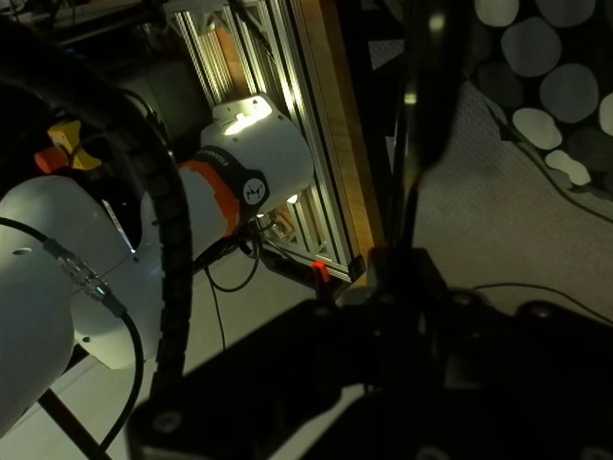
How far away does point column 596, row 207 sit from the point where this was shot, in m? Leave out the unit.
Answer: 1.26
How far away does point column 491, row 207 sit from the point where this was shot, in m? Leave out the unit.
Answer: 1.50
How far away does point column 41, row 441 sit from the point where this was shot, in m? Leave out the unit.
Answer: 1.37
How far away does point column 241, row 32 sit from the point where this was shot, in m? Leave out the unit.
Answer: 0.66
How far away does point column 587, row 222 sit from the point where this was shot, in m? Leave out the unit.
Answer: 1.30
